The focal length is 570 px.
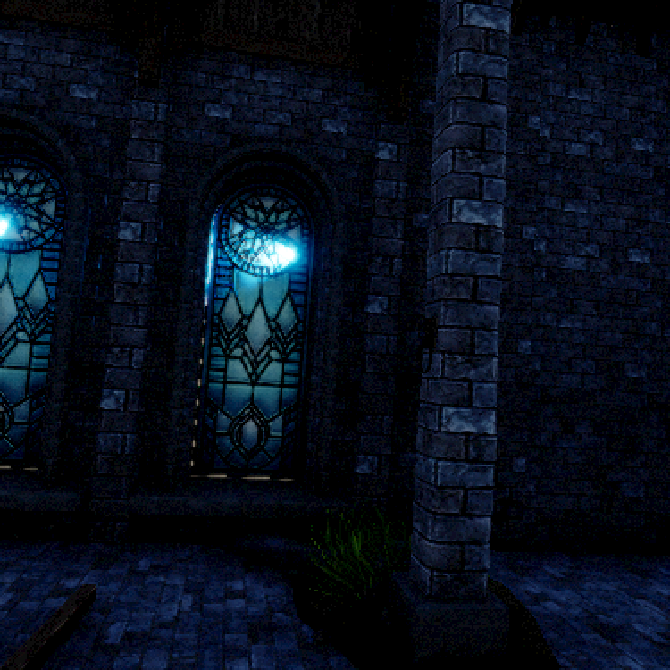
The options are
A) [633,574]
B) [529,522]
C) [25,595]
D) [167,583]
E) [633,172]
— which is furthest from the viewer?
[633,172]

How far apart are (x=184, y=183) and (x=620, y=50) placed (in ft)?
20.5

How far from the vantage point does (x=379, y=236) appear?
7.10 metres

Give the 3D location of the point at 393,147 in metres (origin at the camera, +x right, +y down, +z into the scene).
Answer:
(0.73, -2.38, 7.19)

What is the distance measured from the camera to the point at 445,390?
14.1 feet

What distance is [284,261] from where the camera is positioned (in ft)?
24.0

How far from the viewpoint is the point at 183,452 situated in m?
6.55

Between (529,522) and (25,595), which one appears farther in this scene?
(529,522)

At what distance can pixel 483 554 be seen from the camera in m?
4.29

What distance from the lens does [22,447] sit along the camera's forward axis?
6.65 metres

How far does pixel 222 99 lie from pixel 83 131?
66.2 inches

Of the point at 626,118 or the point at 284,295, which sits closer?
the point at 284,295

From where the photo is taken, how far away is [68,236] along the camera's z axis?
21.1ft

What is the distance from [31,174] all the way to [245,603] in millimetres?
5482

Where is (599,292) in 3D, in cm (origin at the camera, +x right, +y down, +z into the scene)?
(350, -59, 769)

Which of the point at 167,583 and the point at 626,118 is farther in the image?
the point at 626,118

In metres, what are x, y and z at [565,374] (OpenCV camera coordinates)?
(2.99, 0.50, 7.54)

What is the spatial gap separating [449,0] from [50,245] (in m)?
5.15

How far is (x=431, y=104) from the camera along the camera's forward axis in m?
7.38

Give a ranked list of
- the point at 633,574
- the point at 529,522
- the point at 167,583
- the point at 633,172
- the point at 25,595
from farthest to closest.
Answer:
the point at 633,172 > the point at 529,522 > the point at 633,574 > the point at 167,583 > the point at 25,595

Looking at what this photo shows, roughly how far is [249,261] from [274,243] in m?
0.40

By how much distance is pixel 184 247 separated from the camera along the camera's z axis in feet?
21.3

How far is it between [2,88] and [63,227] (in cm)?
168
